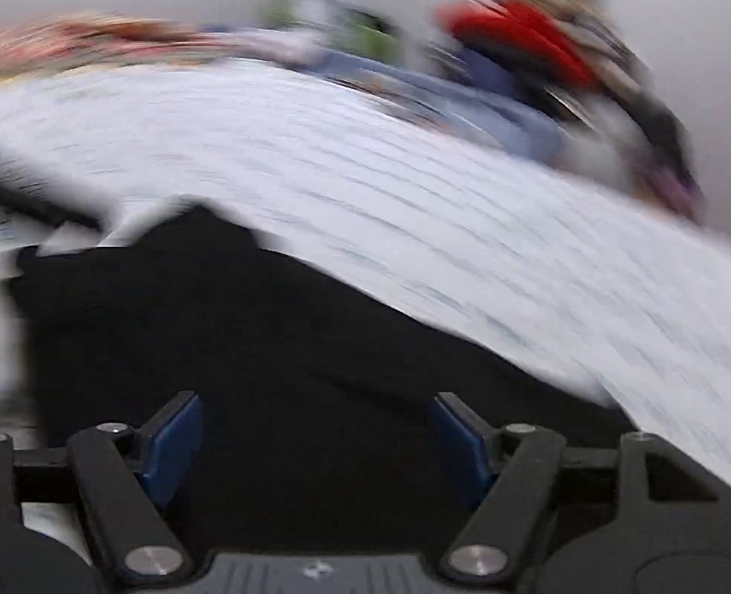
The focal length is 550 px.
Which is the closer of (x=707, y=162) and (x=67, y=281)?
(x=67, y=281)

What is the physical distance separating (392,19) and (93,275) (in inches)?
125.95

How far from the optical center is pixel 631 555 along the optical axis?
0.186ft

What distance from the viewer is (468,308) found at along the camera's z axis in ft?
1.13

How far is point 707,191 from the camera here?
7.525ft

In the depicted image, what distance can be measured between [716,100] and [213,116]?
2514 mm

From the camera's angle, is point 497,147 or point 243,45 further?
point 243,45

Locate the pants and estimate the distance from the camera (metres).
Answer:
(259,332), 0.240 metres

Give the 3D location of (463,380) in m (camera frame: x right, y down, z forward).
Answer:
(0.044, 0.037, 0.241)

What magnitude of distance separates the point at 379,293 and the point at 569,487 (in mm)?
259

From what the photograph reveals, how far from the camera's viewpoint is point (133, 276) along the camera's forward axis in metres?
0.28

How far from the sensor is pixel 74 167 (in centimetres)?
40.3

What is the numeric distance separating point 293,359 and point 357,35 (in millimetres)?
2913

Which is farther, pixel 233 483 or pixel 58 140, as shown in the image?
pixel 58 140

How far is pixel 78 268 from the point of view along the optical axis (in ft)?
0.91

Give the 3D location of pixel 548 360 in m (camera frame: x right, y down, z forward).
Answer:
(0.108, 0.038, 0.312)

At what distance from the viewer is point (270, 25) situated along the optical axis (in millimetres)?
2676

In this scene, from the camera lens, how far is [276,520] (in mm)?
163
